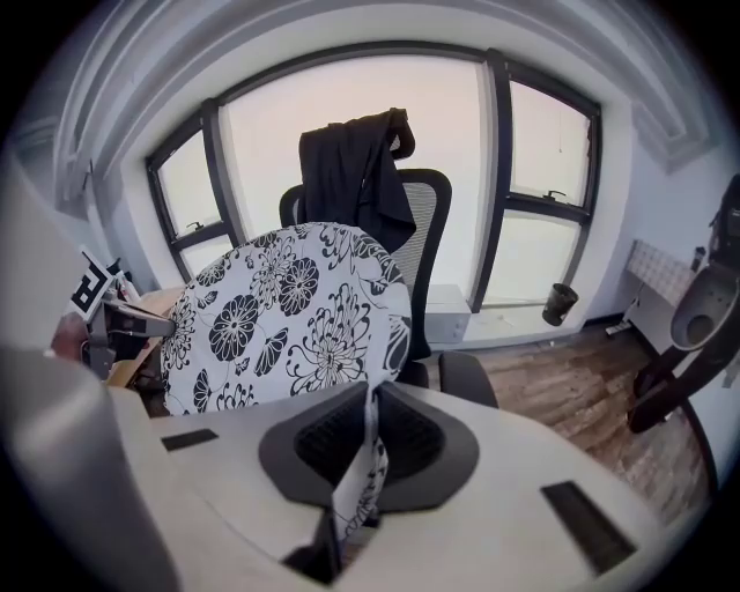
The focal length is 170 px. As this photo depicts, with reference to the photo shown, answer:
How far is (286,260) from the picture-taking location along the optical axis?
0.201m

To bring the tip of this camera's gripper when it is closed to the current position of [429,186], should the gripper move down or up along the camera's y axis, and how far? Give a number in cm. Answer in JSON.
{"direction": "up", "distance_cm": 33.6}

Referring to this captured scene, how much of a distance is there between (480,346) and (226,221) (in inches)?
74.01

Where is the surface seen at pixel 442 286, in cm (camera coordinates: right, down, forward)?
(45.1, -6.6, 108.5)

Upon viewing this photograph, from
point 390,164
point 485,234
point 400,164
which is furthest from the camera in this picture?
point 485,234

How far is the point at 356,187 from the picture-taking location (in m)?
0.415

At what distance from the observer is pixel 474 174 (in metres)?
0.776

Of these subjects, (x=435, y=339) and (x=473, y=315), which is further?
(x=473, y=315)

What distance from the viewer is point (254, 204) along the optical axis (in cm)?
95.2

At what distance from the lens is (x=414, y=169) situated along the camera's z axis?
0.398m

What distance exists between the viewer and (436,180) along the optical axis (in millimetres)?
384

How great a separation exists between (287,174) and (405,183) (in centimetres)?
84.7

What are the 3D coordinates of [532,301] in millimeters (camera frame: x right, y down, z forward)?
(1351, 41, 1172)

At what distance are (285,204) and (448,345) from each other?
109.0cm

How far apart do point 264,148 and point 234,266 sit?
42.44 inches

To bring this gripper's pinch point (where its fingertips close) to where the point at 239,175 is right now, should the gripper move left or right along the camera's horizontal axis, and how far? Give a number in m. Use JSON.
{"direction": "left", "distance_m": 0.864}

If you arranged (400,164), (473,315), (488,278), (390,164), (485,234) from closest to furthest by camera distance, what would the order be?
(390,164)
(400,164)
(485,234)
(488,278)
(473,315)

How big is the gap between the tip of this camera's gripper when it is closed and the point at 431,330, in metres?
0.916

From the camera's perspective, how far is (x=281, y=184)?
88.0cm

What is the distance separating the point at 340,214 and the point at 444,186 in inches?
11.02

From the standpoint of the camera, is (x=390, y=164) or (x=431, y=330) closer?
(x=390, y=164)

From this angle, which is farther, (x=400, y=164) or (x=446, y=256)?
(x=446, y=256)

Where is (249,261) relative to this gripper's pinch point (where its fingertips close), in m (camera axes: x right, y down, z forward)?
(-0.180, -0.105, 0.123)

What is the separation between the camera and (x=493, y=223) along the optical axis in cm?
84.2

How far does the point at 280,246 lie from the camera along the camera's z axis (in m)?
0.217

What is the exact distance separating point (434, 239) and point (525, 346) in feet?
3.854

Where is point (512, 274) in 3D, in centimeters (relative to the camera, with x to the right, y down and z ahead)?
(102.5, -16.0, 107.2)
